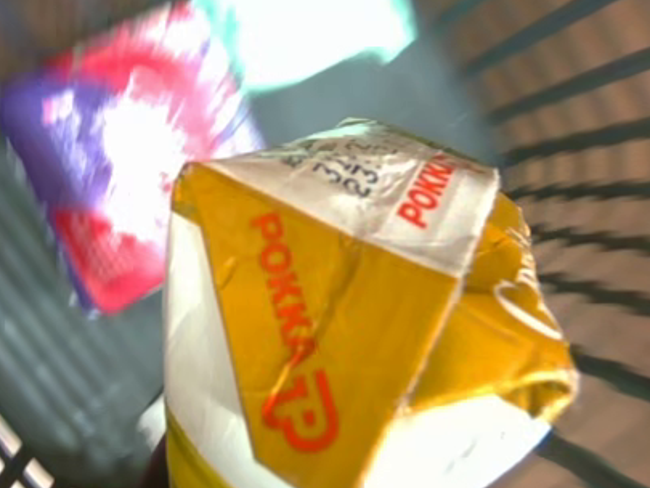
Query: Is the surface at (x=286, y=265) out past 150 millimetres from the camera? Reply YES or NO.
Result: NO
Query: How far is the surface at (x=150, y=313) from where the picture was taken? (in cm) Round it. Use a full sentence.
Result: Relative to the camera, the surface at (x=150, y=313) sits at a depth of 33 centimetres.
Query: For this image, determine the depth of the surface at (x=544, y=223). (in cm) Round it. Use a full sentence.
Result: The surface at (x=544, y=223) appears at a camera distance of 31 centimetres.
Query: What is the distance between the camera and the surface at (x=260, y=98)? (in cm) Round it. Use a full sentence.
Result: In this image, the depth of the surface at (x=260, y=98) is roughly 34 centimetres.
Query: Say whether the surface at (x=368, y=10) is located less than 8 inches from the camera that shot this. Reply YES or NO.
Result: NO
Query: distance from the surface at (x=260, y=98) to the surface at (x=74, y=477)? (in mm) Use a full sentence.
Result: Between the surface at (x=260, y=98) and the surface at (x=74, y=477), the distance is 266 millimetres.
